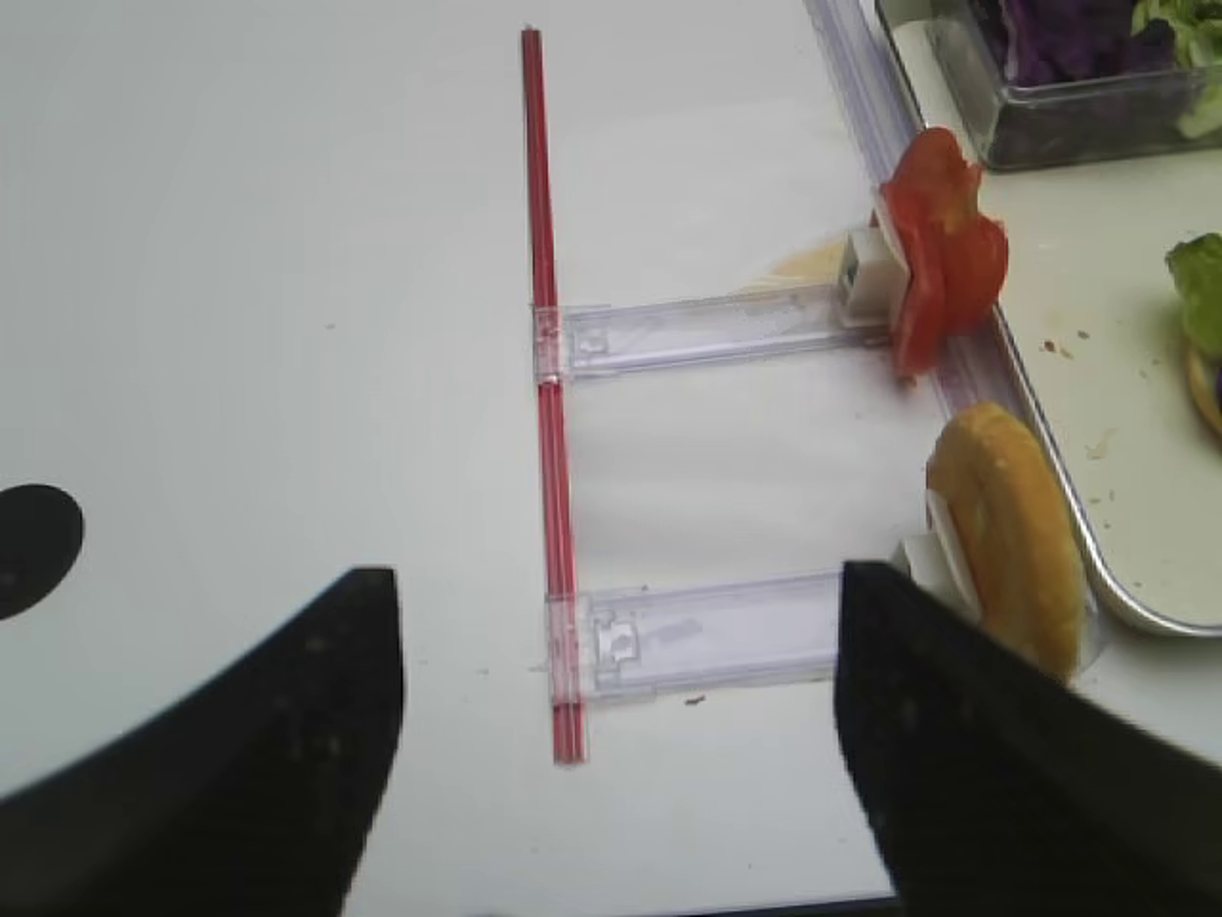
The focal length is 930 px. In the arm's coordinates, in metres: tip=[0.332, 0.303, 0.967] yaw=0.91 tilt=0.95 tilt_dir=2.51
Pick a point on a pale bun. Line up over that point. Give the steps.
Pale bun: pixel (1011, 535)
Going straight down, the gripper lands at: (637, 865)
Gap right in the picture ≈ 0.106 m
Gap up in the picture ≈ 0.071 m
Picture right, in the arm's axes = (cos(yaw), sin(yaw)) = (cos(0.91), sin(0.91)) = (0.614, 0.790)
Picture up, in the arm's axes = (-sin(yaw), cos(yaw)) = (-0.790, 0.614)
Move = gap right × picture right + gap up × picture up = 0.106 × (0.614, 0.790) + 0.071 × (-0.790, 0.614) = (0.009, 0.127) m
Target = tip + move = (0.332, 0.303) + (0.009, 0.127) = (0.341, 0.430) m
Distance to move = √(0.009² + 0.127²) = 0.127 m
Lined up before the move (within 0.02 m)? 0.127 ≥ 0.02, so no
